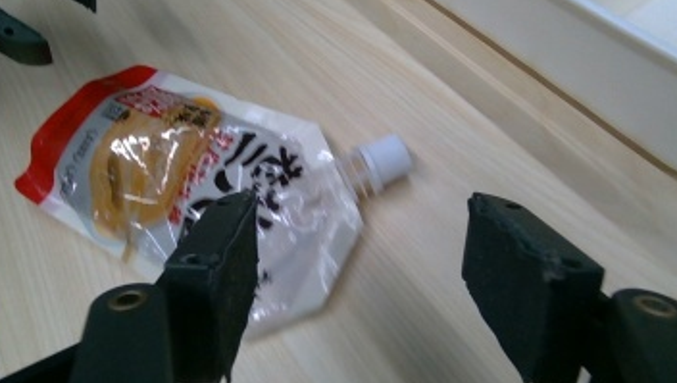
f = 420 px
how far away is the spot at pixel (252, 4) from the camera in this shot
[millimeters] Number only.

245

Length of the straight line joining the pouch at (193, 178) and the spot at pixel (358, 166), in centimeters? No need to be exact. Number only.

7

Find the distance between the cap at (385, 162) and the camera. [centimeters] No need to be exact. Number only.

16

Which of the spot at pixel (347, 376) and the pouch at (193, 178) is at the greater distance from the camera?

pouch at (193, 178)

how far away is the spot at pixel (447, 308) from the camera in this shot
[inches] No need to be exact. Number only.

6

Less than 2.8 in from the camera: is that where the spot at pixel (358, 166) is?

no

